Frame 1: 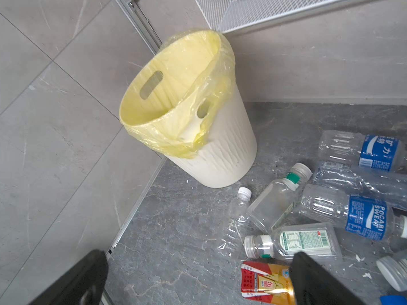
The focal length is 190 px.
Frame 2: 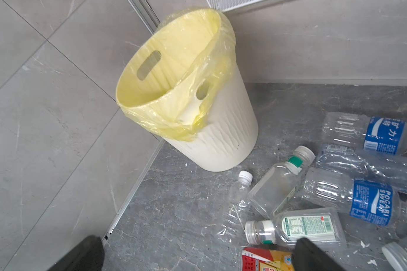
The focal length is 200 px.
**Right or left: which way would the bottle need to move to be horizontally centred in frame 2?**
Left

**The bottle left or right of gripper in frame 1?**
Right

